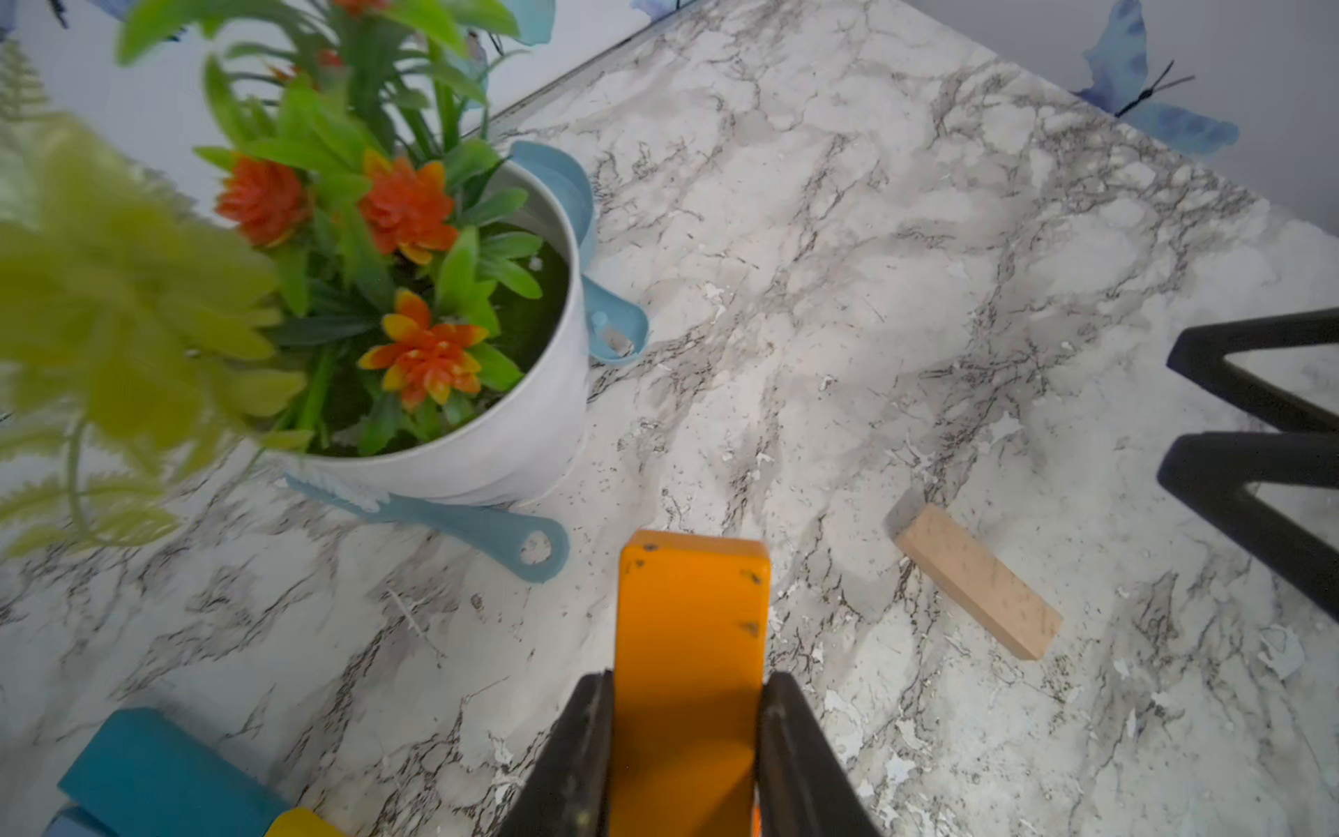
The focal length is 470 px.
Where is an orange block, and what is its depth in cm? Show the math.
Pixel: (694, 585)
Edge pixels: (613, 682), (760, 691)
Size in pixels = sqrt((760 - 613)**2 + (691 - 682)**2) = 147 px
True size ~ 2.5 cm
Distance from the camera = focal length * true size / size in pixels = 470 * 2.5 / 147 = 8.0 cm
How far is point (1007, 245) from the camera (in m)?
0.326
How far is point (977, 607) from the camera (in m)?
0.231
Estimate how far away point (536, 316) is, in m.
0.164
